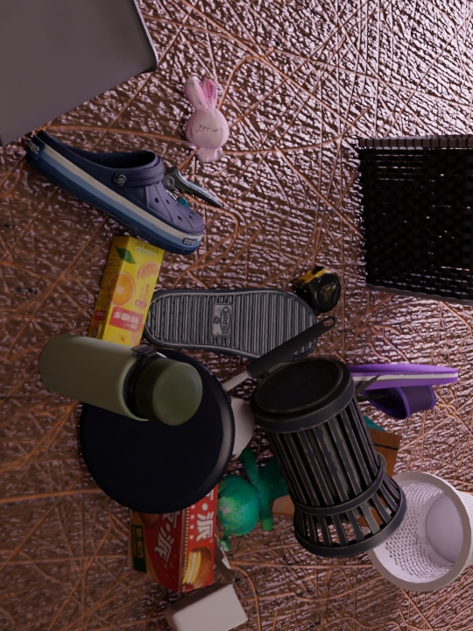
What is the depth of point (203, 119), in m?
1.035
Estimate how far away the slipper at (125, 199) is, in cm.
94.9
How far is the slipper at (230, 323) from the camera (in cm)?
110.4
